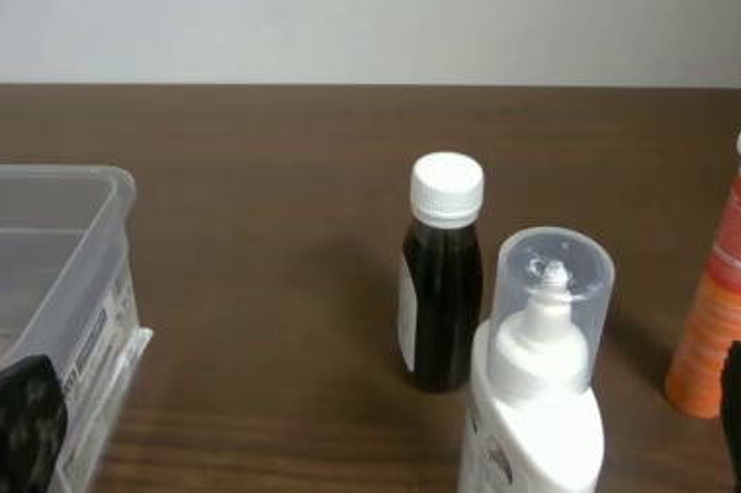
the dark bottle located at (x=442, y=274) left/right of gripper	right
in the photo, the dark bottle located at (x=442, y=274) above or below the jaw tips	above
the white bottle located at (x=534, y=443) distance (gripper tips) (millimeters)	97
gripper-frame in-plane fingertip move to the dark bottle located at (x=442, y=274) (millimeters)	right 32, then down 87
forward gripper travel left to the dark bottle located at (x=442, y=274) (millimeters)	155
